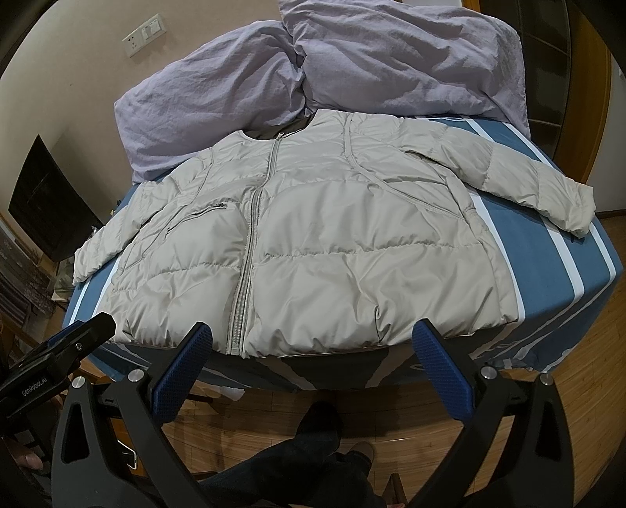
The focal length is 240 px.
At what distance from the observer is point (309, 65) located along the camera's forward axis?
1.399 ft

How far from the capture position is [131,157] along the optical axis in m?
0.55

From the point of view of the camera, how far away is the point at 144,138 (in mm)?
511

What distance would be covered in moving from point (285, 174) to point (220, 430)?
3.535 feet

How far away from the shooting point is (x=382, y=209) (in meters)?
0.24

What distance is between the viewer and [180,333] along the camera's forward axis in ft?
0.64

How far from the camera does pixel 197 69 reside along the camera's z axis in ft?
1.35

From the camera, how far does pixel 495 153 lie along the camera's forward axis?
0.973 ft

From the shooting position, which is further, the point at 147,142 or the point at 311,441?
the point at 147,142

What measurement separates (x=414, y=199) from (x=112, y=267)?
56.5 centimetres

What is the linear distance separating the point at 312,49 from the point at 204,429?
1.42m

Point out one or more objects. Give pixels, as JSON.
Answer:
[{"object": "white wall socket", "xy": [143, 35]}]

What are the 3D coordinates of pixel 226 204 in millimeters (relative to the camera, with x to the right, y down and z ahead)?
(-114, -65, 300)

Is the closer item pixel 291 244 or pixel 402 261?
pixel 402 261

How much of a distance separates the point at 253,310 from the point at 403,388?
2.642ft

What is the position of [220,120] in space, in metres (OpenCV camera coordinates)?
(-0.226, -0.329, 0.496)

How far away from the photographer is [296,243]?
24.3 cm

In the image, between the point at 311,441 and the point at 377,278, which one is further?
the point at 311,441
